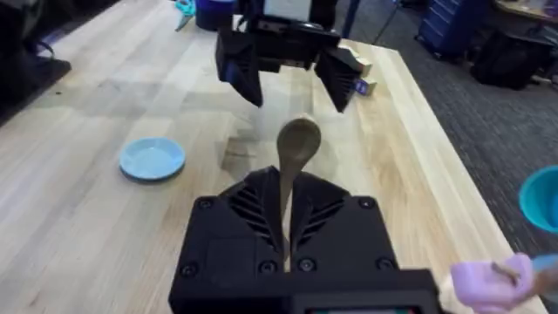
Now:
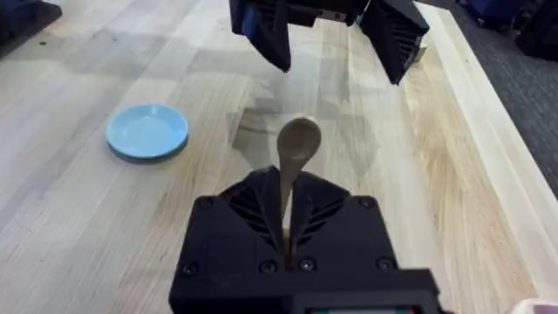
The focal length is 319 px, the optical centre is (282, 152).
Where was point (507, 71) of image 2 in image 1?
[465, 98]
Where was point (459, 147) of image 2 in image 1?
[404, 161]
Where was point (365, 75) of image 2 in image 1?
[327, 107]
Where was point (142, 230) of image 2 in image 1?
[154, 234]
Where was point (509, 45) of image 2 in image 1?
[465, 75]
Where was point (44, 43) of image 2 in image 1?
[60, 92]
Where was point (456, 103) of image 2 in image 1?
[402, 126]
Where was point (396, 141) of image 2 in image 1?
[353, 159]
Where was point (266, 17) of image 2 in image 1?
[242, 69]
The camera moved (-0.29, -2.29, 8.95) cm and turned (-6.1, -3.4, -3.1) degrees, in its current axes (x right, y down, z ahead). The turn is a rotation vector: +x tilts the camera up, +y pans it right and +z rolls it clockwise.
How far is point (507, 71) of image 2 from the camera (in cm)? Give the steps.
In image 1: (465, 98)
Lens distortion: small
With the camera's turn undone = (465, 98) rotated by (6.1, 3.4, 3.1) degrees = (500, 71)
Shift in x = 500 - 507 = -7 px, too small to triangulate
Depth ≈ 270.3 cm
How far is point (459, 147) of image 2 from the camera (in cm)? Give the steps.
In image 1: (404, 161)
Lens distortion: small
With the camera's turn undone = (404, 161) rotated by (6.1, 3.4, 3.1) degrees = (427, 134)
Shift in x = 427 - 459 = -32 px
Pixels from centre = 427 - 282 = 145 px
Depth = (focal length · move right - pixels from centre · move ahead) / shift = (319 · (-0.29) - 145 · 8.95) / (-32) = (-92.51 - 1297.75) / (-32) = -1390.26 / (-32) = 43.4 cm
